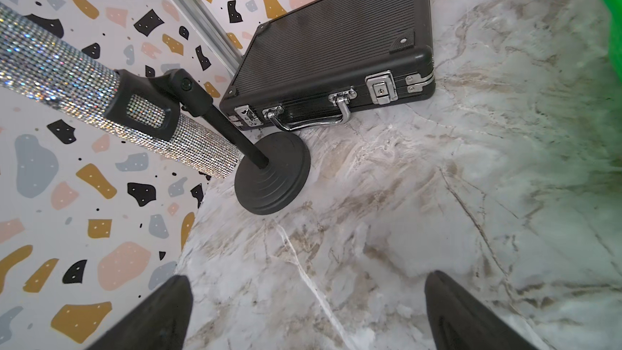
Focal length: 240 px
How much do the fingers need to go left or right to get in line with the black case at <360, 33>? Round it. Right 7 cm.
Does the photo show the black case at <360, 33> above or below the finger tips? Above.
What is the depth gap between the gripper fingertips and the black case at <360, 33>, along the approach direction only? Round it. 26 cm.
